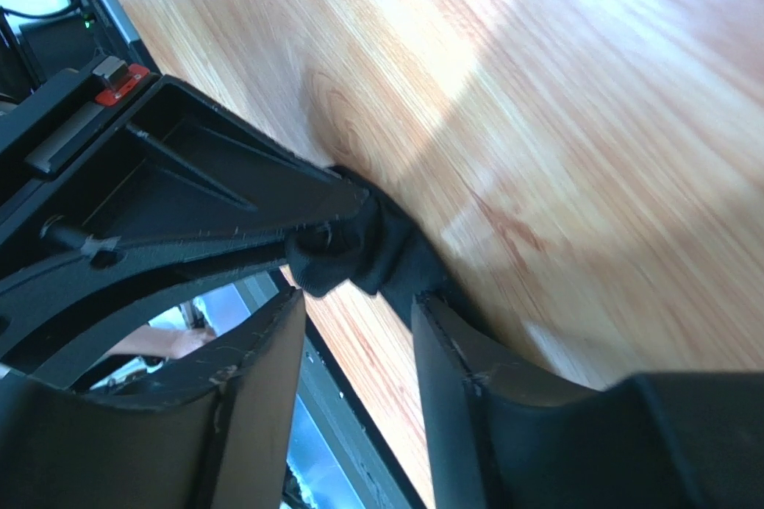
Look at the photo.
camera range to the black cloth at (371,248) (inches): 6
